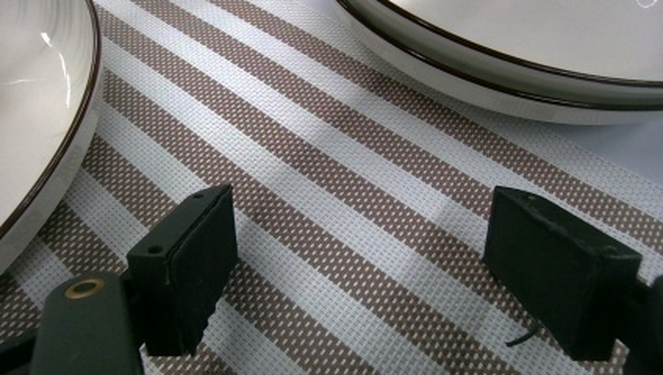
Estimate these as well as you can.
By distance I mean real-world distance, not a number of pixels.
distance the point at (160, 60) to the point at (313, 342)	13 cm.
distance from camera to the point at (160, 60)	14 cm.
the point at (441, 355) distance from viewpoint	9 cm.
